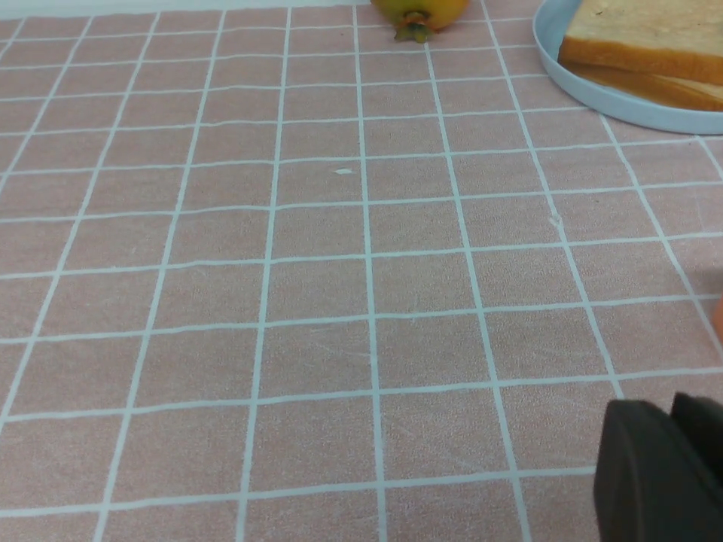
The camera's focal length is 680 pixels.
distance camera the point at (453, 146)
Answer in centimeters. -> About 38.9 centimeters.
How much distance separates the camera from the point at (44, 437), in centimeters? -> About 25.6 centimeters.
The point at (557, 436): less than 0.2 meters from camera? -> No.
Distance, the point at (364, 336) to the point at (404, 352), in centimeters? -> About 1.8 centimeters.
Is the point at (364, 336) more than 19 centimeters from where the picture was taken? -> Yes.
